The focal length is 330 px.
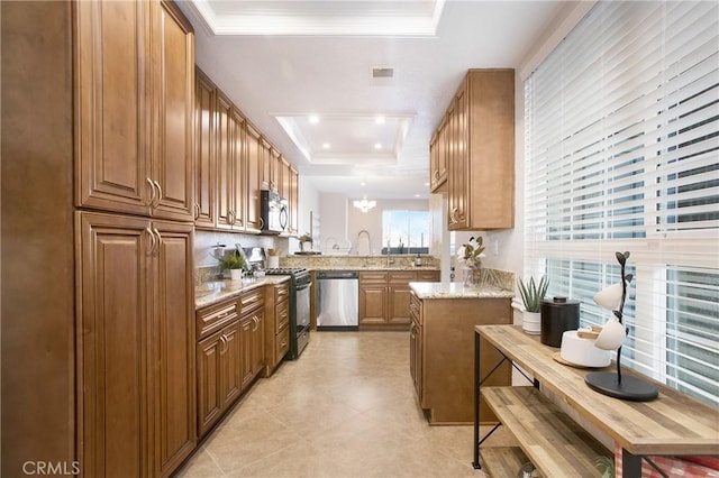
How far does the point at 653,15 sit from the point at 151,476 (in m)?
2.75

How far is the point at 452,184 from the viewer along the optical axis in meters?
2.78

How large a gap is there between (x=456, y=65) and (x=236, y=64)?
1482mm

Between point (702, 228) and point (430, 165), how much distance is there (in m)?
2.86

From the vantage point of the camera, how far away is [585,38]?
1580 mm

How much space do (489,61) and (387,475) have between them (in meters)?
2.58

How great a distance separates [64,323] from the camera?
41.9 inches

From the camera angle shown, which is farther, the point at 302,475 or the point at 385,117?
the point at 385,117

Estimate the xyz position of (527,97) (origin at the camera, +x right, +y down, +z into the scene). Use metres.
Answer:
(1.10, -0.93, 2.15)

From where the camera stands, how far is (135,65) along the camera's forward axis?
53.0 inches

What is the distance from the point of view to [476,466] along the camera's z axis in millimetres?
1814

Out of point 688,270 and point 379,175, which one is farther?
point 379,175

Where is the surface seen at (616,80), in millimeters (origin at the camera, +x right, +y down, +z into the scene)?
(1070, -663, 1367)

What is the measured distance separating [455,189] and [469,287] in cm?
80

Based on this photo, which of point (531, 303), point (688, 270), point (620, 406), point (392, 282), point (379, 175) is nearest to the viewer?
point (620, 406)

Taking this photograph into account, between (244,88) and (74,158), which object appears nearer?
(74,158)

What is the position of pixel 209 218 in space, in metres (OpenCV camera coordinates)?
(-1.12, -0.16, 2.45)

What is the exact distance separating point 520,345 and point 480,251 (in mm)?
1245

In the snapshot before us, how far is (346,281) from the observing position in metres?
4.86

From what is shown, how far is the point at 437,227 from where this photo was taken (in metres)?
5.29

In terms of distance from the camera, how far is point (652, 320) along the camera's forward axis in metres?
1.22

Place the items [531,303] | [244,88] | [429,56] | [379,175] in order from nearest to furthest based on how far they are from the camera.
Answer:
[531,303] < [429,56] < [244,88] < [379,175]

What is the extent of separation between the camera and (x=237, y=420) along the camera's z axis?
233 centimetres
